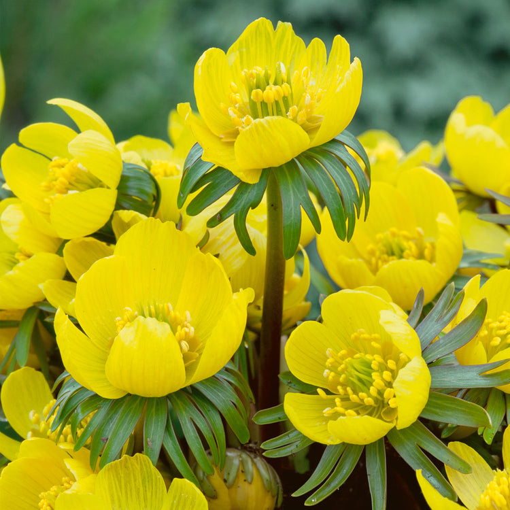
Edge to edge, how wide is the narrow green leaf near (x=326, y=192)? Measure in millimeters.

3 mm

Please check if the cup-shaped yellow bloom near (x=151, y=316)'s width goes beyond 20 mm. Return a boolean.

True

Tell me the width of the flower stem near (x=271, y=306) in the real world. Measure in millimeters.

3 mm

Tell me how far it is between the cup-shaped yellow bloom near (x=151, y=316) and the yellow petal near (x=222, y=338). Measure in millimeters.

21 mm

